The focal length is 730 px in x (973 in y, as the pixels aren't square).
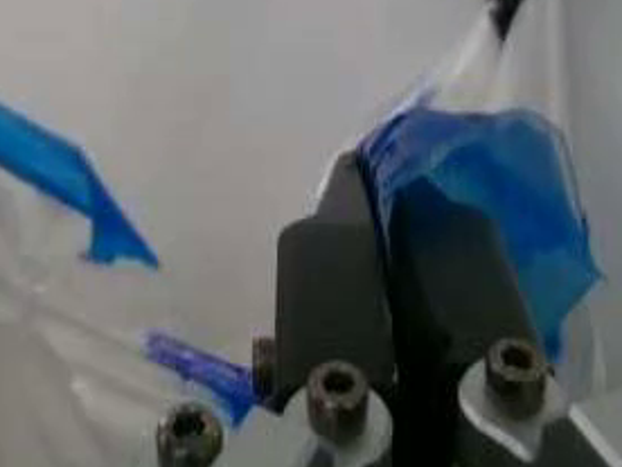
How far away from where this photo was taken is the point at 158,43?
665 mm

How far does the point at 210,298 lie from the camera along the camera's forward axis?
24.55 inches

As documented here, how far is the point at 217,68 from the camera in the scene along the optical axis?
0.624 m

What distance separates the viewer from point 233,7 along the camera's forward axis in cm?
61.6

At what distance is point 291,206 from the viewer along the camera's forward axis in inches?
22.82

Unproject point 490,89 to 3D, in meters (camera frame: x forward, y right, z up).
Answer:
(0.466, 0.114, 0.069)

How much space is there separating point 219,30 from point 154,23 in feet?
0.264

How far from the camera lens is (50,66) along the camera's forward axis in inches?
29.51

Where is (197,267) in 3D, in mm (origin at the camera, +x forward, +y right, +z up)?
(632, -98, -21)

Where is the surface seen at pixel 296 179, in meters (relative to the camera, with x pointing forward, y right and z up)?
(0.577, -0.012, 0.033)

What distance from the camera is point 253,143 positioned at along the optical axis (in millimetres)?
602

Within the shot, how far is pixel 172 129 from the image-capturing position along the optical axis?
0.651m

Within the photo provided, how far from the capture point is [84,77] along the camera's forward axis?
720mm

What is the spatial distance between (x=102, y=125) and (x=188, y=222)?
0.442 ft
